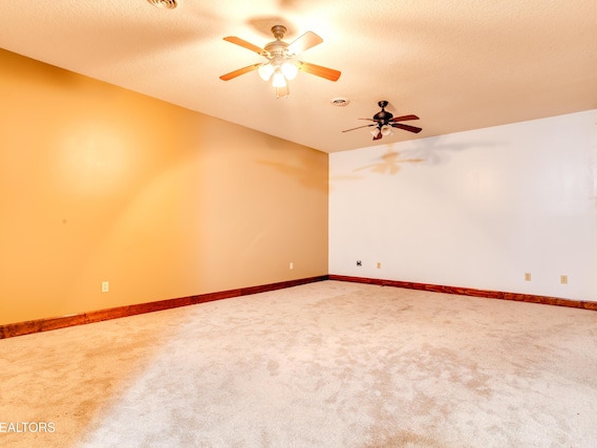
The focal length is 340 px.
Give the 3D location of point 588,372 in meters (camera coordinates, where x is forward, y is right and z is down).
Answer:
(2.44, 2.06, 1.06)

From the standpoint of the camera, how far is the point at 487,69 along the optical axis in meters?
3.53

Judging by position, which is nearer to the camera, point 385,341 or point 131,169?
point 385,341

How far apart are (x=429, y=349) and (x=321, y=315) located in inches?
57.8

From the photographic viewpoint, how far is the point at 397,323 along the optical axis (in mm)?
3751

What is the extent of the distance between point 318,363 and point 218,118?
388cm

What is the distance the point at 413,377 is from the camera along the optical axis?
2360 mm

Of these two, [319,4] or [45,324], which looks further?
[45,324]

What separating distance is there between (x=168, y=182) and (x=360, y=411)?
12.1 feet

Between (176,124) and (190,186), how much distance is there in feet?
2.78

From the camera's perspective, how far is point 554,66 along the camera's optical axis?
3460 mm

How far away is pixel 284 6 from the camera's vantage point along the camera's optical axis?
8.47ft

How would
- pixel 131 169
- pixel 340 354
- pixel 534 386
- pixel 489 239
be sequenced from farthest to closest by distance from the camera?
1. pixel 489 239
2. pixel 131 169
3. pixel 340 354
4. pixel 534 386

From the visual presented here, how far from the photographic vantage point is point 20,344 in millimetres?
2980

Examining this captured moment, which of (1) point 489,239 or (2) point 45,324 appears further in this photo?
(1) point 489,239

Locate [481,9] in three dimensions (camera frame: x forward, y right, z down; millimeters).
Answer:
(2574, 1372, -1609)

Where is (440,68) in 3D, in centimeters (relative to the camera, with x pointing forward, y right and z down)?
(351, 145, -159)

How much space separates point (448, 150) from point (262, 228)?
11.2 ft

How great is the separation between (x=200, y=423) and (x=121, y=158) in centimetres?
334

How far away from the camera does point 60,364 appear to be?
2.54 meters

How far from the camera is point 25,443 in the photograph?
1.60 metres

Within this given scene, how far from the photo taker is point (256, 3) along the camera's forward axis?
2.54 metres

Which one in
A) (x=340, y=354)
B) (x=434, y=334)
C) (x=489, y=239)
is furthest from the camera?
(x=489, y=239)
